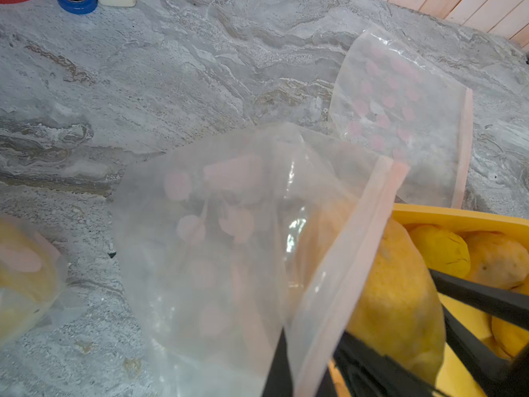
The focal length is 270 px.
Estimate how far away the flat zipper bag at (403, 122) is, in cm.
41.5
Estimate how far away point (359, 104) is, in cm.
38.5
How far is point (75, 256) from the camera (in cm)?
23.6
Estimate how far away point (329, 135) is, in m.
0.353
